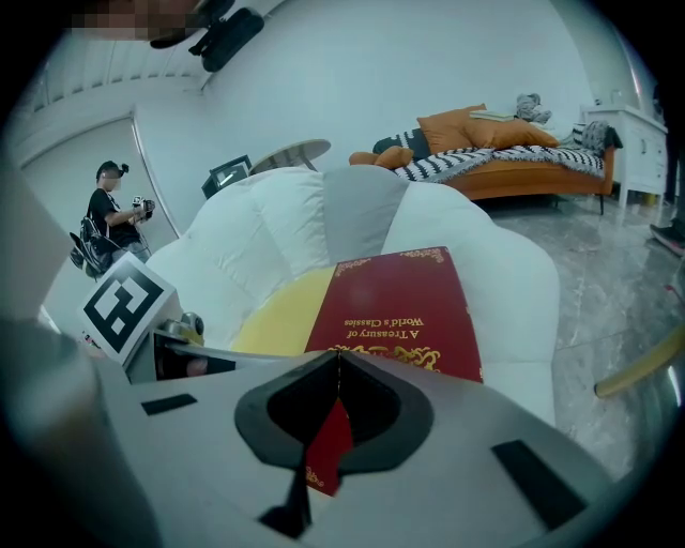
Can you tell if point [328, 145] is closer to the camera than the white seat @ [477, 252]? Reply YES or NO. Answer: NO
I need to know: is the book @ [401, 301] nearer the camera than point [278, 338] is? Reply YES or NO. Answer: YES
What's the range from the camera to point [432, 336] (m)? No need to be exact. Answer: Looks like 0.13 m.
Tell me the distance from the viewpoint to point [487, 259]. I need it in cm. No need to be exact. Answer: 18 cm, roughly.
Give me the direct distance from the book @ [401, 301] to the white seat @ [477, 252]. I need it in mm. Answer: Roughly 151 mm in a straight line.
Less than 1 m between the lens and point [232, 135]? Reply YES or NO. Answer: NO
